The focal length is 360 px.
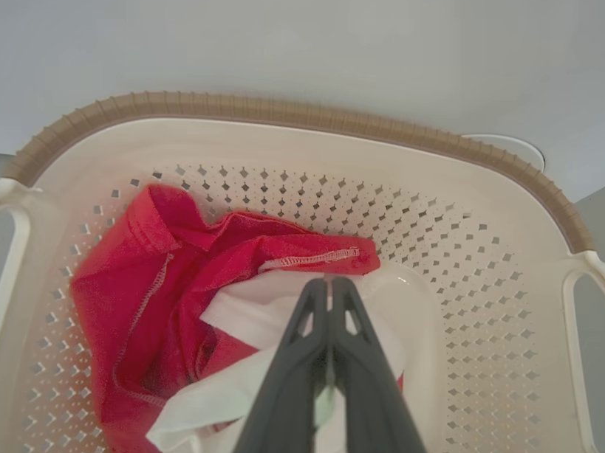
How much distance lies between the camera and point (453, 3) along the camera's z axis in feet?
0.556

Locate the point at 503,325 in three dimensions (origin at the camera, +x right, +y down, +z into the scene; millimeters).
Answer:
(117, 58, 194)

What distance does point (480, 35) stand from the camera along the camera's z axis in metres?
0.183

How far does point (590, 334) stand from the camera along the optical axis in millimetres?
348

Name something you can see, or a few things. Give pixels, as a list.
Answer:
- basket (299, 111)
- clothes (152, 296)

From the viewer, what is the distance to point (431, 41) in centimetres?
19.0

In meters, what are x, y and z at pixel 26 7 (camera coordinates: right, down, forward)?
(-0.142, -0.113, 0.197)

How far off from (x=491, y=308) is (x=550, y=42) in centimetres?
14.8

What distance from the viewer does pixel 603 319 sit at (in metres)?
0.359

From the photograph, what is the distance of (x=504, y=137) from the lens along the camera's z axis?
256mm

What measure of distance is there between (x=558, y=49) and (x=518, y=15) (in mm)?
35

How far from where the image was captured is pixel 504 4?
166mm

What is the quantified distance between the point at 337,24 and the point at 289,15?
0.080ft

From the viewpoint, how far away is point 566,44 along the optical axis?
179 millimetres

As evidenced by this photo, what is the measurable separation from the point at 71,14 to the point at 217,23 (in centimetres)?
7.7
